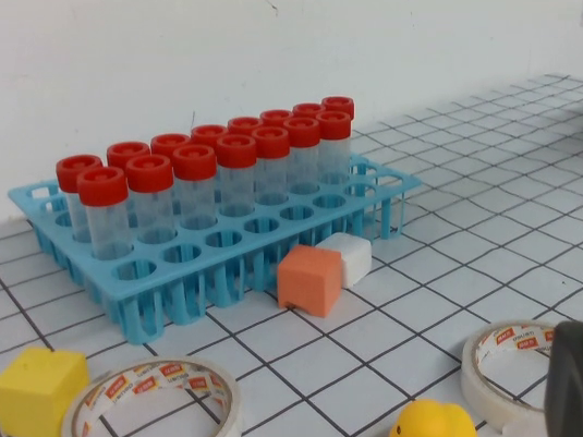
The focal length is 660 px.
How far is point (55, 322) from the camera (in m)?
0.467
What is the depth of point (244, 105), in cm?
74.7
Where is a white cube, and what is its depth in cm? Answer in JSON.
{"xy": [356, 254], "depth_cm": 51.0}
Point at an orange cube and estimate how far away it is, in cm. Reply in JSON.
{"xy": [311, 270], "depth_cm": 47.0}
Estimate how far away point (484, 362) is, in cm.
43.1
